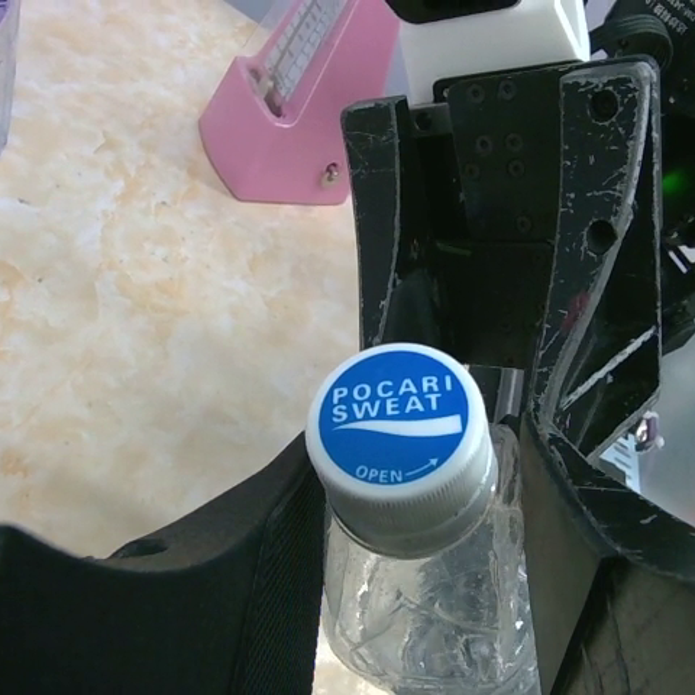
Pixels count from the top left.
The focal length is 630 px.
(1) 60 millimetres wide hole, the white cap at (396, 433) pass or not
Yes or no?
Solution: Yes
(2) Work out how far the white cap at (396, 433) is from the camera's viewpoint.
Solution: Around 3.9 inches.
